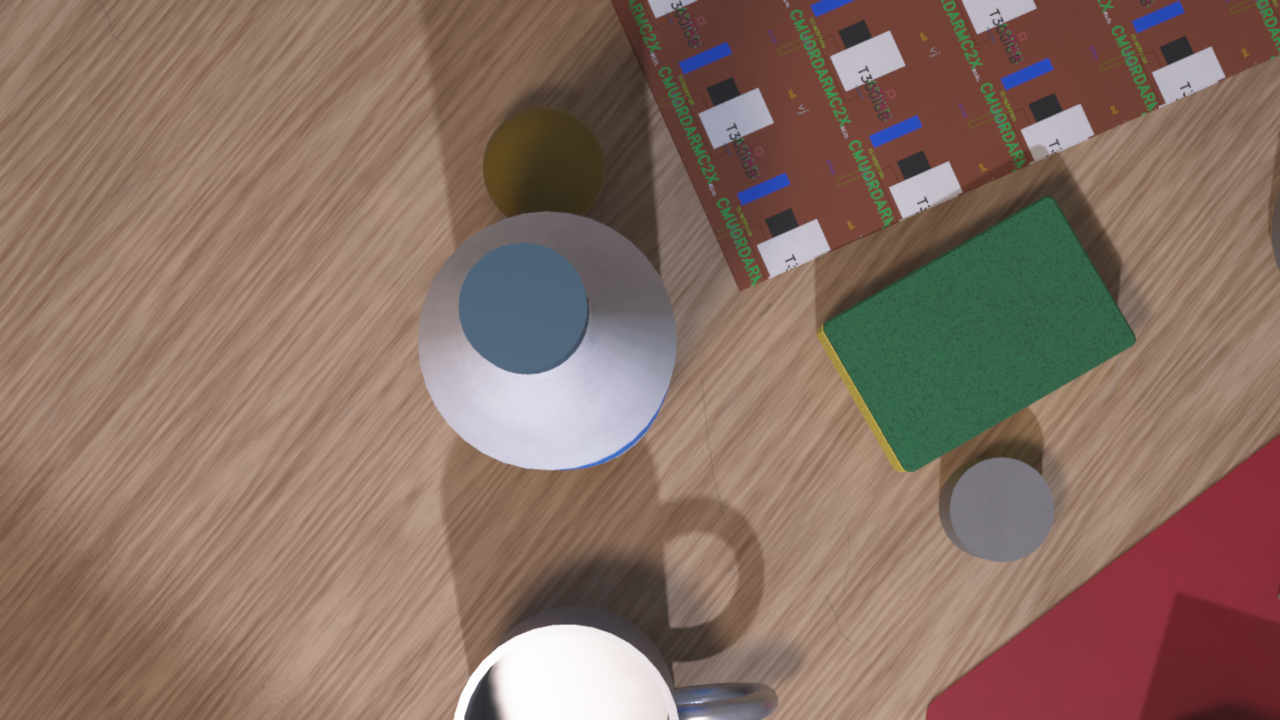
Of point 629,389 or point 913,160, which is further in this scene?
point 913,160

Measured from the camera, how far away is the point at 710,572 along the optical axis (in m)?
0.74

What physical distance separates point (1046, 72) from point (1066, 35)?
1.7cm

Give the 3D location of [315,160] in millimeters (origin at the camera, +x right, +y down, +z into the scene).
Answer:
(-128, -79, 745)

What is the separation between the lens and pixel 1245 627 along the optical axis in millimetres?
733

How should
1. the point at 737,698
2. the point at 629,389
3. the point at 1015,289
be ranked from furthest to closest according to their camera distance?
the point at 1015,289, the point at 737,698, the point at 629,389

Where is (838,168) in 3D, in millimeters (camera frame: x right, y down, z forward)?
(77, -74, 734)

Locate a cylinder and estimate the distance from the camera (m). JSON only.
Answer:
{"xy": [996, 509], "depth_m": 0.710}

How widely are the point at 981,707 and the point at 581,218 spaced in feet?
0.95

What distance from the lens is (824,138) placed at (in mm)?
735

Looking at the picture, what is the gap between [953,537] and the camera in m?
0.72

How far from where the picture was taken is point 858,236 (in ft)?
2.40

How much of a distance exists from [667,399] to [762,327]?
0.05 metres

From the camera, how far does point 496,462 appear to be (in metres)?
0.74

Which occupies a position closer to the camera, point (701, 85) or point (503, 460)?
point (503, 460)

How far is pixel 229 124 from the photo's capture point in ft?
2.45

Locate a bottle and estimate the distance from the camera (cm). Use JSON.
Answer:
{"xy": [548, 342], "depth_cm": 43.9}

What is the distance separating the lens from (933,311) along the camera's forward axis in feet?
2.32

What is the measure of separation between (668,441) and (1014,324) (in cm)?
14.0
